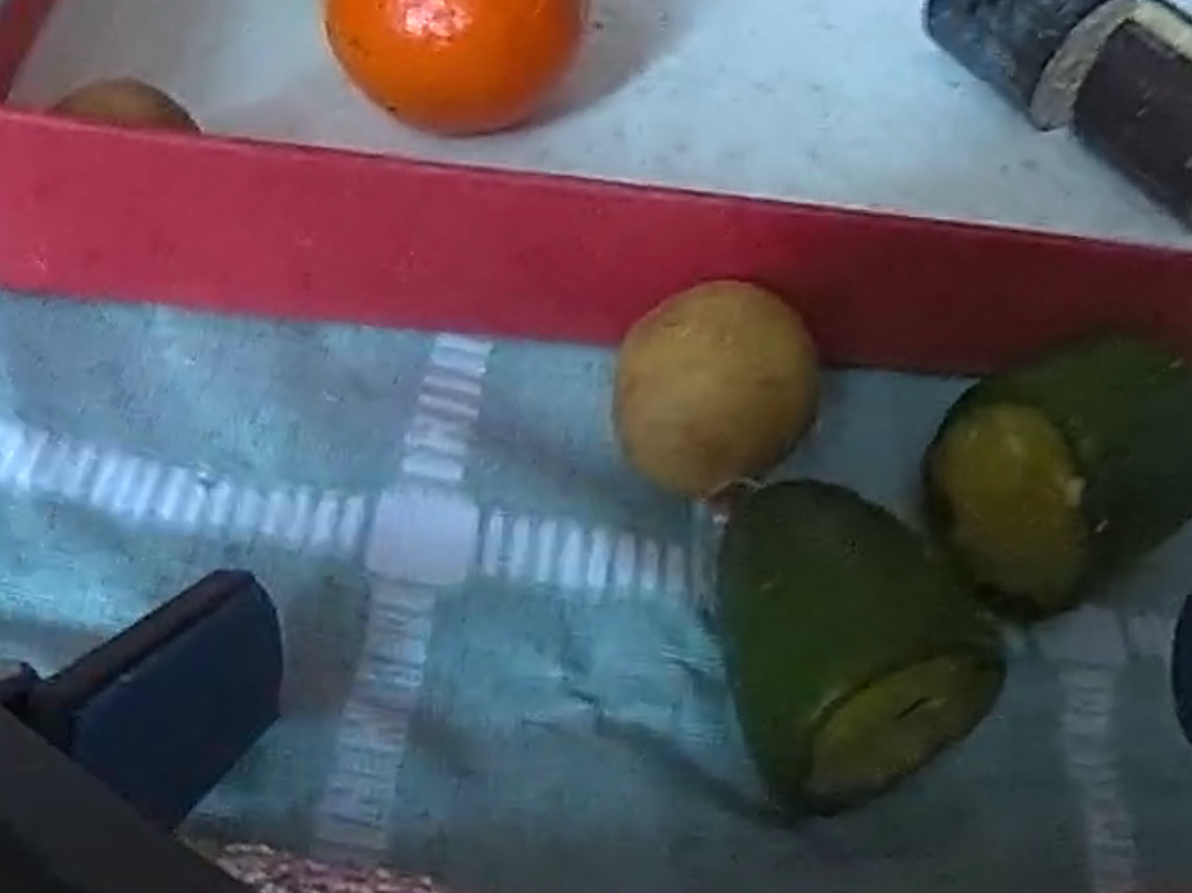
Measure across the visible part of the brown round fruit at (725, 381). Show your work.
Actual size ~ 2.8 cm
Edges: (615, 425), (816, 346)
Size in pixels = sqrt((816 - 615)**2 + (425 - 346)**2) = 216 px
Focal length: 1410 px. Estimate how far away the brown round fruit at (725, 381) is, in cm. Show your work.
Depth = focal length * actual size / size in pixels = 1410 * 2.8 / 216 = 18.3 cm
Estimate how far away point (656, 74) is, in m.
0.26
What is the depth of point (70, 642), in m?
0.15
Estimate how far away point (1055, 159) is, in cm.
27.4
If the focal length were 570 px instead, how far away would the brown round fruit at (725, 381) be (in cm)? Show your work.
Depth = focal length * actual size / size in pixels = 570 * 2.8 / 216 = 7.4 cm
